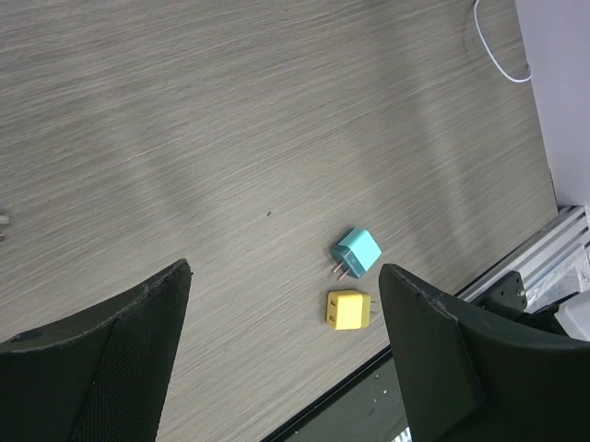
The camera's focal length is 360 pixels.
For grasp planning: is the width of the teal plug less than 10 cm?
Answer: yes
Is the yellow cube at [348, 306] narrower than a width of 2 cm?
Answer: no
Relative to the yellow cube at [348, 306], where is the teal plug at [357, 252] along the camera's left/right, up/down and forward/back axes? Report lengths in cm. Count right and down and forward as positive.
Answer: [0.9, -6.1, -0.2]
